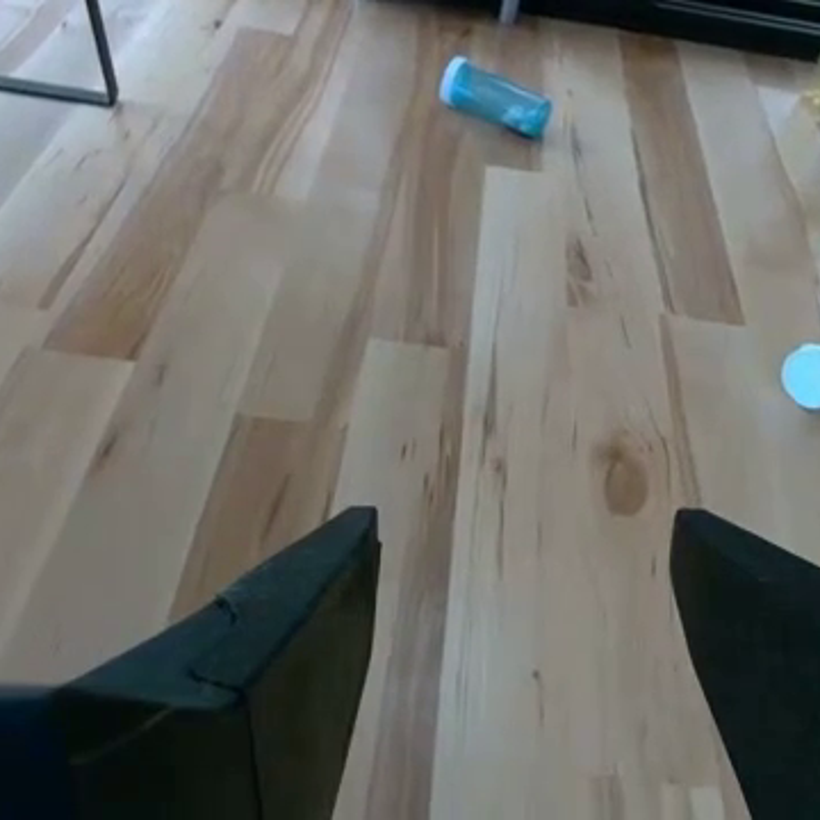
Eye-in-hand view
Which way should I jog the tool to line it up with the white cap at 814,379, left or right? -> right
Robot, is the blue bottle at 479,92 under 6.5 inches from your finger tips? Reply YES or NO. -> NO
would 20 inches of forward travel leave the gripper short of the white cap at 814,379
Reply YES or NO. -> NO
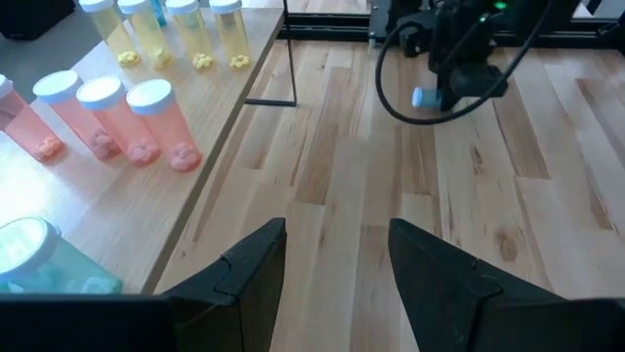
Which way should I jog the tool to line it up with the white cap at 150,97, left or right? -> left
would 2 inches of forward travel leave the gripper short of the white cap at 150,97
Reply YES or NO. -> YES
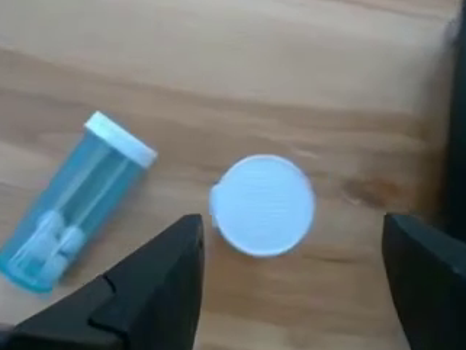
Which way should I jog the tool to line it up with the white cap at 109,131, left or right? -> left
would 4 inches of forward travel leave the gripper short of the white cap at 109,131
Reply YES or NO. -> NO
